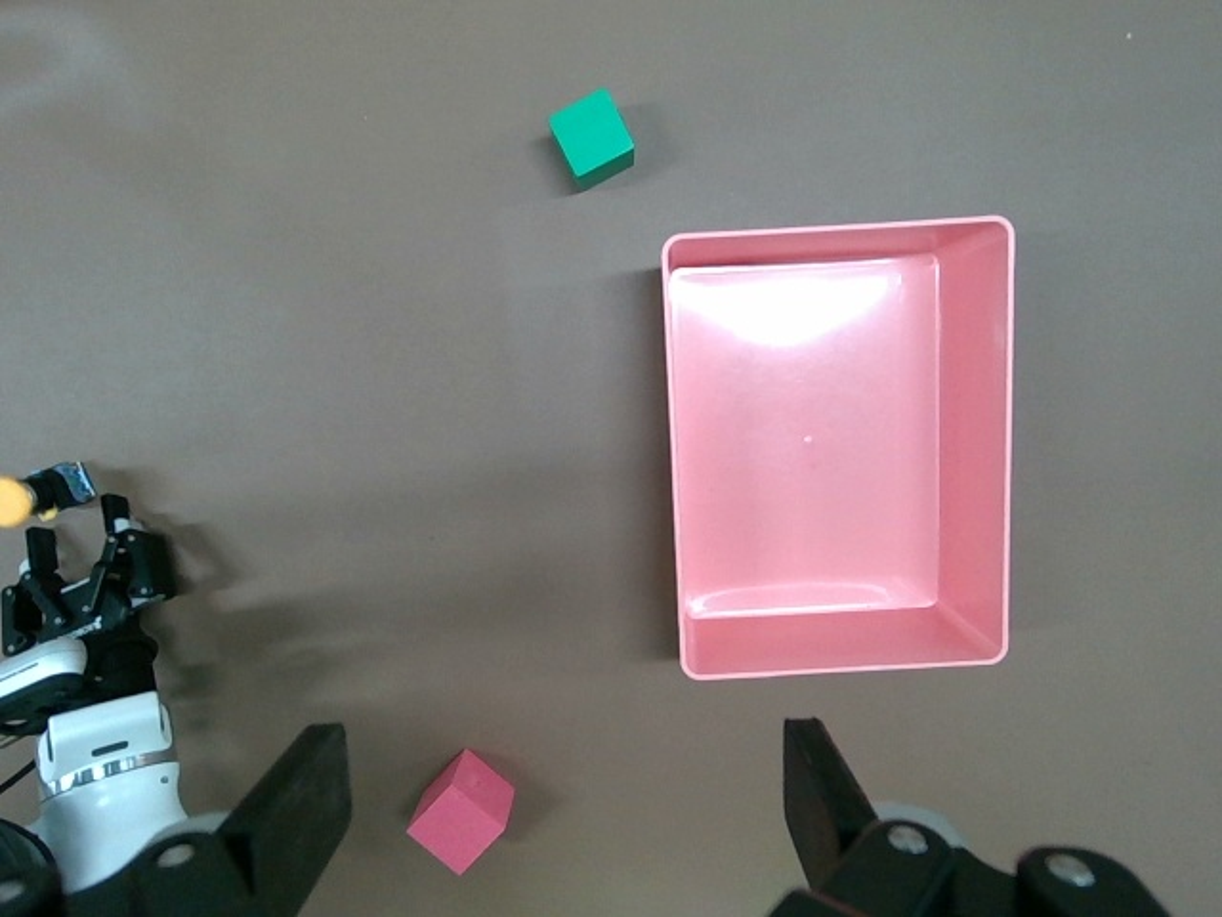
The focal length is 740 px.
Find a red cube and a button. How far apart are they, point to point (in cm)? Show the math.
Red cube: at (461, 812), depth ≈ 60.7 cm
Button: at (23, 497), depth ≈ 57.1 cm
Difference in the image plane ≈ 42.5 cm
Depth difference = 60.7 - 57.1 = 3.6 cm
Distance = sqrt(difference in the image plane^2 + depth difference^2) = sqrt(42.5^2 + 3.6^2) = 42.7 cm
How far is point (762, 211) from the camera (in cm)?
59.7
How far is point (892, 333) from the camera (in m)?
0.606
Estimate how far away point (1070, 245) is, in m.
0.594
